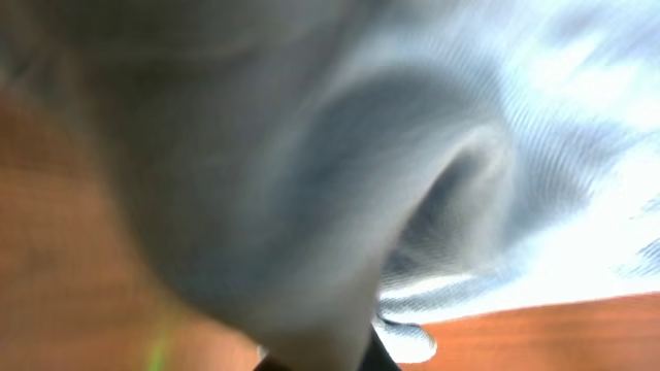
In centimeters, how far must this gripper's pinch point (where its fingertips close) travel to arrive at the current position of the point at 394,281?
3.1

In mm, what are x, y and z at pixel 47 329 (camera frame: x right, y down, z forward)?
(-87, 44, 102)

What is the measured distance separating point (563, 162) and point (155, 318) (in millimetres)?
147

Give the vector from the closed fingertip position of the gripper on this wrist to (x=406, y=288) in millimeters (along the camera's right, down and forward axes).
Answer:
(28, 2, 22)

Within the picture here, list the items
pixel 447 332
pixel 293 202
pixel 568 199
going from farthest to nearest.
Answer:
pixel 447 332 → pixel 568 199 → pixel 293 202

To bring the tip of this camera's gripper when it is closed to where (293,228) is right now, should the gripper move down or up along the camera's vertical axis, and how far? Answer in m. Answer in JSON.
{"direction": "up", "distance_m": 0.022}

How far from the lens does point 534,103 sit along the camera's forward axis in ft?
0.348

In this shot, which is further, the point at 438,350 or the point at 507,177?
the point at 438,350

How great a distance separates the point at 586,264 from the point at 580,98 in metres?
0.065

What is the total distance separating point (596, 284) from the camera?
0.435 ft

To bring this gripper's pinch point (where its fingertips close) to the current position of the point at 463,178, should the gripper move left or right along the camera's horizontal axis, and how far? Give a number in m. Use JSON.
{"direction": "right", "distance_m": 0.044}

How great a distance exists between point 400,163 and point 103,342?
0.116m

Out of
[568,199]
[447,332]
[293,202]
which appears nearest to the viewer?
[293,202]

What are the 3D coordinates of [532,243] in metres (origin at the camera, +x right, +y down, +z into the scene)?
(0.075, 0.021, 0.123)

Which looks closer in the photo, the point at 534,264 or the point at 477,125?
the point at 477,125

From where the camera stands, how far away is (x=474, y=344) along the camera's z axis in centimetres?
16.1

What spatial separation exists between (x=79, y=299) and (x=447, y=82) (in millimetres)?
124

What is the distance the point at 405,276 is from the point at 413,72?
6.7cm

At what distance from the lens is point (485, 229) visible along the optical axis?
0.118 meters

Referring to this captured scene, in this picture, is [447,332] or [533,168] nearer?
[533,168]

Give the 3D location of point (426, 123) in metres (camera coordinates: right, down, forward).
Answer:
(0.029, -0.019, 0.101)

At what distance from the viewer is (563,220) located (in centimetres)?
12.0

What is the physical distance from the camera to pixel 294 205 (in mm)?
96

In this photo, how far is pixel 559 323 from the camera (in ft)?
0.509

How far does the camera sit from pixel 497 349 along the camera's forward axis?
6.75 inches

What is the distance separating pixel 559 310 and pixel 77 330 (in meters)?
0.185

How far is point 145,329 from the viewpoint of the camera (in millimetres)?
113
